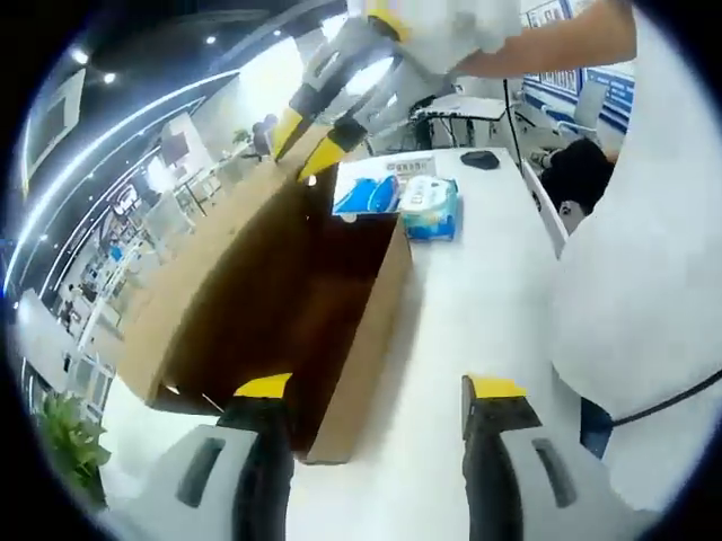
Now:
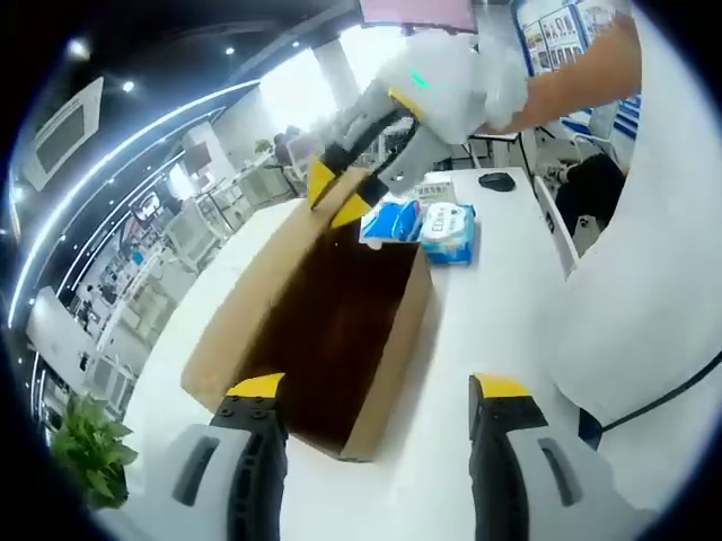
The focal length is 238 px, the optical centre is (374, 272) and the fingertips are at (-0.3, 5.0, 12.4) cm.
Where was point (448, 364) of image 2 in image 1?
[430, 349]
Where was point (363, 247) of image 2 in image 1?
[336, 220]
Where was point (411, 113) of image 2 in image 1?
[390, 36]
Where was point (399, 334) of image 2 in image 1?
[375, 314]
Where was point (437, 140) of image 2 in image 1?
[419, 74]
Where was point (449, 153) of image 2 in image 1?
[433, 90]
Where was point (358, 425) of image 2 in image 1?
[326, 421]
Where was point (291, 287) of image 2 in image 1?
[248, 254]
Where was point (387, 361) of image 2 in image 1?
[361, 345]
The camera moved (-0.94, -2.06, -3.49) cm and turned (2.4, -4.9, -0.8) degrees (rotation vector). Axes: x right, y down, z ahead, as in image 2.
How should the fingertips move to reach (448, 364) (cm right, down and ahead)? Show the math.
Match in image 1: (430, 349)
Lens distortion: small
Corrected for the turn = (430, 349) rotated by (-2.4, 4.9, 0.8) degrees = (452, 363)
Parallax in x = 452 - 448 = 4 px, too small to triangulate
Depth ≈ 29.0 cm
Right of the camera ≈ 9.9 cm
Down from the camera ≈ 12.3 cm
Offset = (right, down, depth) - fingertips = (9.9, 12.3, 29.0) - (-0.3, 5.0, 12.4) = (10.2, 7.3, 16.6) cm
If I closed now, would that point be between the fingertips? no
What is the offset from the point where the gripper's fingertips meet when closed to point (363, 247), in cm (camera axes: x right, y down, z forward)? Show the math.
Match in image 1: (336, 220)
Lens distortion: small
Corrected for the turn = (336, 220) rotated by (-2.4, 4.9, 0.8) degrees = (358, 230)
Parallax in y = 230 - 247 = -17 px
Pixels from centre = 230 - 272 = -42 px
Depth = (focal length · move down - pixels from centre · move ahead) / parallax = (238 · (-2.06) - (-42) · (-3.49)) / (-17) = (-490.28 - 146.58) / (-17) = -636.86 / (-17) = 37.5 cm
Right of the camera = (x - centre x) · depth / focal length = (363 - 374) · 37.5 / 238 = -1.7 cm
Down from the camera = (y - centre y) · depth / focal length = (247 - 272) · 37.5 / 238 = -3.9 cm
Offset = (right, down, depth) - fingertips = (-1.7, -3.9, 37.5) - (-0.3, 5.0, 12.4) = (-1.4, -8.9, 25.1) cm
If I closed now, would that point be between the fingertips? no
